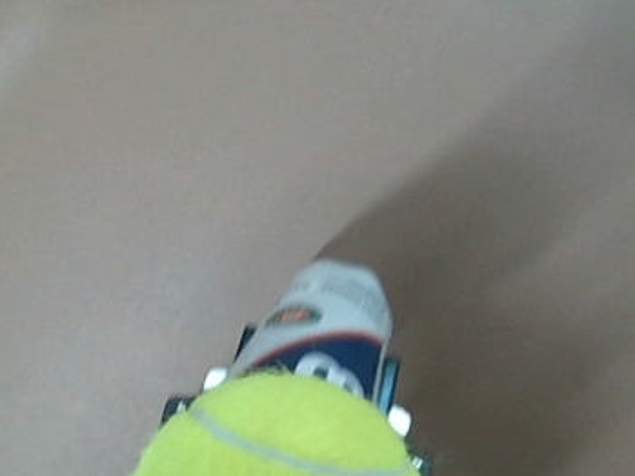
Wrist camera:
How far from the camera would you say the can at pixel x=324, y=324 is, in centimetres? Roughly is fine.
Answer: About 32cm.
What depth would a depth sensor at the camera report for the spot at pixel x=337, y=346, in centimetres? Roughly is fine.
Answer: About 30cm.
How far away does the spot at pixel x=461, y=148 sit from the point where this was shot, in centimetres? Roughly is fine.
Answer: About 42cm.
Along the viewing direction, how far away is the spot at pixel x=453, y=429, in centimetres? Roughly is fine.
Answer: About 46cm.
